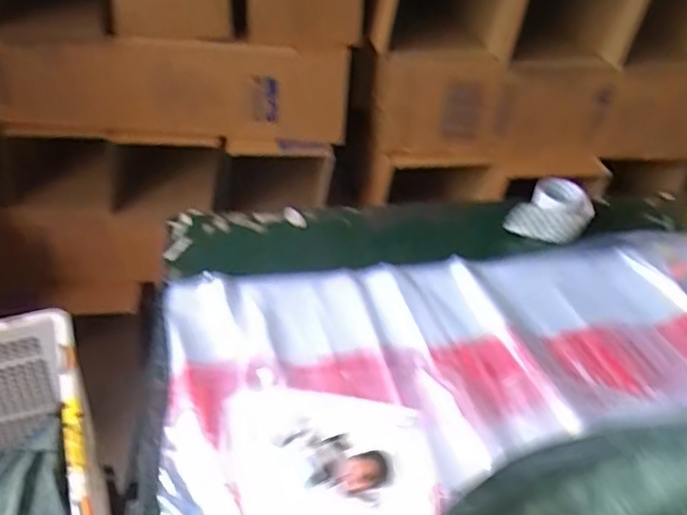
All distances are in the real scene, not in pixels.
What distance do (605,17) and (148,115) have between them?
833 mm

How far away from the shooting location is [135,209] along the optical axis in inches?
54.28

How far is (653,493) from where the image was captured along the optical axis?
0.506m

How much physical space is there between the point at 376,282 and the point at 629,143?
0.700 meters

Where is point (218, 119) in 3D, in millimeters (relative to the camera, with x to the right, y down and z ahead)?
(-237, -261, 1193)

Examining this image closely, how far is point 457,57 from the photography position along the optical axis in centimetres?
117.5

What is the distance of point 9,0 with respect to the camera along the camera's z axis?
2.627 feet

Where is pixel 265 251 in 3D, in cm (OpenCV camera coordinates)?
(-12.7, -0.9, 102.8)

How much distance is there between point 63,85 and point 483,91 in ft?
2.483

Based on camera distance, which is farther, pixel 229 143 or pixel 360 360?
pixel 229 143

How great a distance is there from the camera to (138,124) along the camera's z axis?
1.167 meters

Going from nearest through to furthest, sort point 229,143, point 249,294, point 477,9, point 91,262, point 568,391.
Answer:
point 568,391
point 249,294
point 477,9
point 229,143
point 91,262

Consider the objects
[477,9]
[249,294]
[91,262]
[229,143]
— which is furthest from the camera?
[91,262]

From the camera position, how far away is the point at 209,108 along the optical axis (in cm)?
116.3

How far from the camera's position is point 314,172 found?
1364 millimetres

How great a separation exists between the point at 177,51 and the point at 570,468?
839mm

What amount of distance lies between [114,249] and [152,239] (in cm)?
8.6

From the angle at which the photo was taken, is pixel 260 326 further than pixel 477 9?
No

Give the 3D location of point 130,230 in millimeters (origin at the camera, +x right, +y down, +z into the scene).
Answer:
(-479, -61, 1414)

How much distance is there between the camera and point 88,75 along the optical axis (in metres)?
1.026

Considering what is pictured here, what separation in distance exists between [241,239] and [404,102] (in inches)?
18.11

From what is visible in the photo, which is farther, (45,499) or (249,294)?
(45,499)

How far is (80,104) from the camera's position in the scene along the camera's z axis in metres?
1.093
